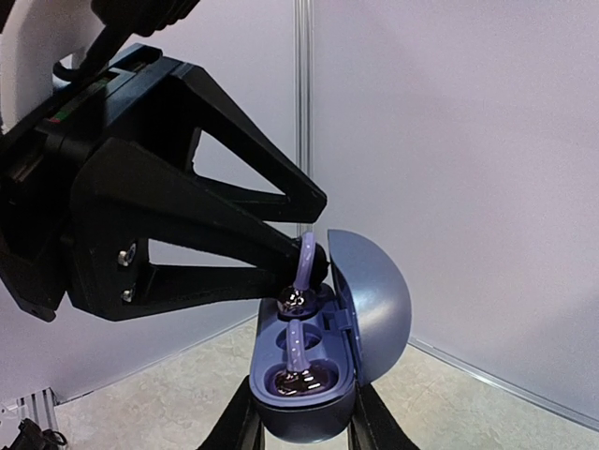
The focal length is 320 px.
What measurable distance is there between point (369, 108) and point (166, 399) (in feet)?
2.31

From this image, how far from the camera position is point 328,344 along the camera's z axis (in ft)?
0.26

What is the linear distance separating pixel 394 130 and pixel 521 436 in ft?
2.08

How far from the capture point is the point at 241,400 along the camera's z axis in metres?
0.07

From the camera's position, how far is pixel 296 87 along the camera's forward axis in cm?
72.2

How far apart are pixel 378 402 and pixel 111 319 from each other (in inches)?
3.38

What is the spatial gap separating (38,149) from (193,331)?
72.6 centimetres

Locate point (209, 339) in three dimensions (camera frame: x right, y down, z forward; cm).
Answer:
(-20.9, 26.3, 67.6)

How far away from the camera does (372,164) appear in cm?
65.7

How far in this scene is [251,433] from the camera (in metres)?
0.07

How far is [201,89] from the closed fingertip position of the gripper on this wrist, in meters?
0.11

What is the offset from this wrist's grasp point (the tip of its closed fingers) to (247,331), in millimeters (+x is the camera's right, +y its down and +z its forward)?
(-125, 196, 615)

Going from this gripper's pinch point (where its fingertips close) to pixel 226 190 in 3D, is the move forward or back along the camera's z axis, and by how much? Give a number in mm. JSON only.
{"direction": "forward", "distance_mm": 43}

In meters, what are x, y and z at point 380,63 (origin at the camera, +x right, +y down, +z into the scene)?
(0.159, -0.322, 0.572)

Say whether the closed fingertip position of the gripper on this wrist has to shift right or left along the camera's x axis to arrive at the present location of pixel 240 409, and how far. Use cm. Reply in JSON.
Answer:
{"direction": "left", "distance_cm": 1.7}

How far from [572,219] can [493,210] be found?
0.14 m

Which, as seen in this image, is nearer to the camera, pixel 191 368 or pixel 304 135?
pixel 191 368

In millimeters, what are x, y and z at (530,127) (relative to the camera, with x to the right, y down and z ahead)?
(365, -153, 402)

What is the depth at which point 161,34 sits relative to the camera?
473mm

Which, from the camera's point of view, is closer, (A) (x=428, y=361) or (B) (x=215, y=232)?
(B) (x=215, y=232)

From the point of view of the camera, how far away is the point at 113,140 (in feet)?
0.21

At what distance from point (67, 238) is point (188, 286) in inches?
1.77

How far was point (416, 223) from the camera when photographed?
0.61 meters

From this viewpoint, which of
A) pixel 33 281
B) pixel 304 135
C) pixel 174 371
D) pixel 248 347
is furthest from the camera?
pixel 304 135

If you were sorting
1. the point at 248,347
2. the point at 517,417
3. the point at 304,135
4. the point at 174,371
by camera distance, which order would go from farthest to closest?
the point at 304,135, the point at 248,347, the point at 174,371, the point at 517,417

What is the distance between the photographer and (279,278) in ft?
0.33

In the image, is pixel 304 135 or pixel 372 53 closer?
pixel 372 53
